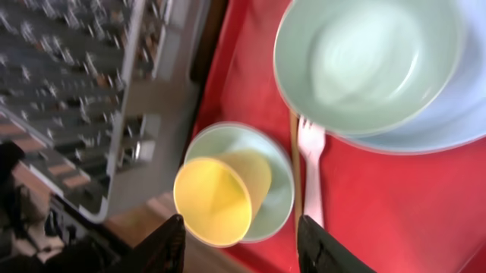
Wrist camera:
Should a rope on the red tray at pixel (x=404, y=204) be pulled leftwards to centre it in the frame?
Yes
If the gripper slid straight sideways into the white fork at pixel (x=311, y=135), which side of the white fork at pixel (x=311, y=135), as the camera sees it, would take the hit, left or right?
Left
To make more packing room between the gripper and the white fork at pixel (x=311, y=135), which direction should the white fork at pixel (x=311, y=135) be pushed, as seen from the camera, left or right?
Right
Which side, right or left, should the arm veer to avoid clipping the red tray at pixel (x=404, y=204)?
Left
